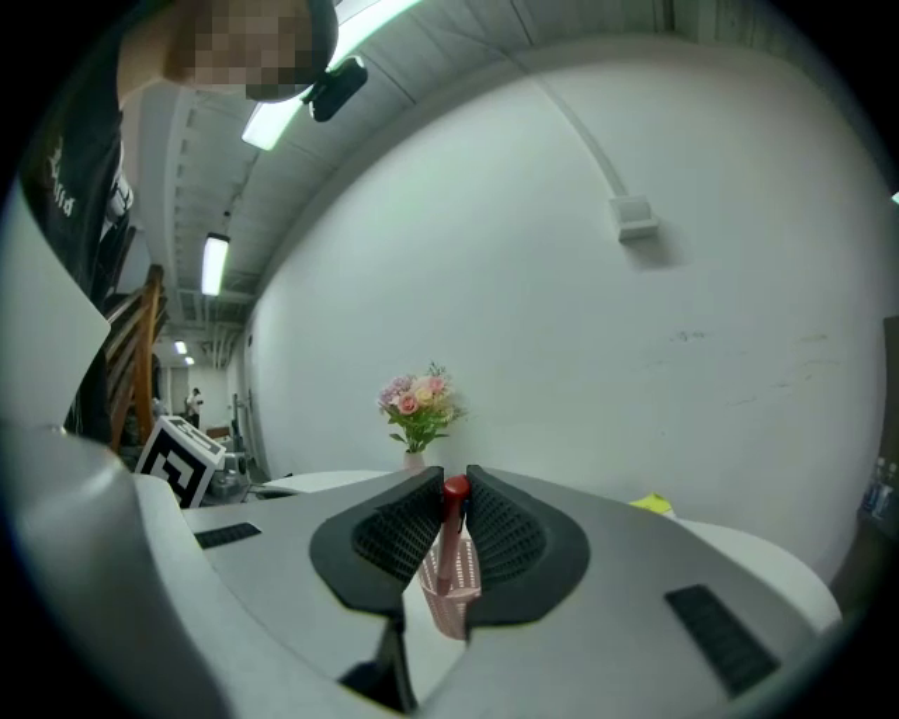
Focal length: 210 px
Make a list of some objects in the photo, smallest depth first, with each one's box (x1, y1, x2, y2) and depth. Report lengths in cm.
- pink flower bouquet: [378, 362, 465, 454], 41.4 cm
- pink vase: [403, 452, 426, 470], 47.6 cm

